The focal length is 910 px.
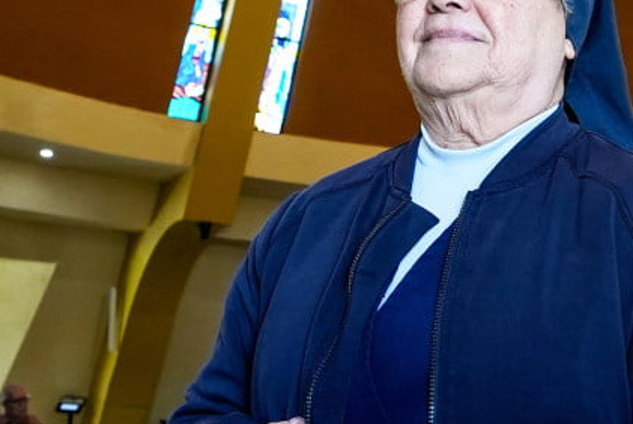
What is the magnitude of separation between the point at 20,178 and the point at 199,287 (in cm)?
213

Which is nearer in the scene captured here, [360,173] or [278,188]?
[360,173]

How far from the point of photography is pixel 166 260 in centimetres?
885

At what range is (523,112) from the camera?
1.13m

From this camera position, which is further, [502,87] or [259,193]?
[259,193]

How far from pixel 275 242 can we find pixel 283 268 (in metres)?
0.07

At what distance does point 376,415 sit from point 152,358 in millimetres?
8341

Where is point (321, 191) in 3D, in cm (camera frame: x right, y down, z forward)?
(1, -3, 127)

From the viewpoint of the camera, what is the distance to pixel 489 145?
1.11 meters

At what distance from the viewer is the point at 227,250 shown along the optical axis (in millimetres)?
9407

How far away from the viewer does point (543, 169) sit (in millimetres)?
1046

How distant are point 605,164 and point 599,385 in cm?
27

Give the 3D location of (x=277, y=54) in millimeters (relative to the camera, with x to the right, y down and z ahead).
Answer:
(-390, -1564, 9021)

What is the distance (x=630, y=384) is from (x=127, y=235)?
8.96 metres

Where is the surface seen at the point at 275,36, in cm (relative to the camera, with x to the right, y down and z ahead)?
(-40, -174, 898)

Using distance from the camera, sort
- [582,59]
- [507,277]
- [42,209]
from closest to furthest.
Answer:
[507,277], [582,59], [42,209]

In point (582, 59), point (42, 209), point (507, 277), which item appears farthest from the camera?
point (42, 209)

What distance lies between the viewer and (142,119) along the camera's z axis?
813cm

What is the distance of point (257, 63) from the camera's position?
26.9 feet

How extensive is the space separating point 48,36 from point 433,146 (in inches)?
291

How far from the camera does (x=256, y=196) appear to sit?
912 cm

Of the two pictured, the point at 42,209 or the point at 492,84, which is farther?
the point at 42,209

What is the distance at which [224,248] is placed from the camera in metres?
9.40
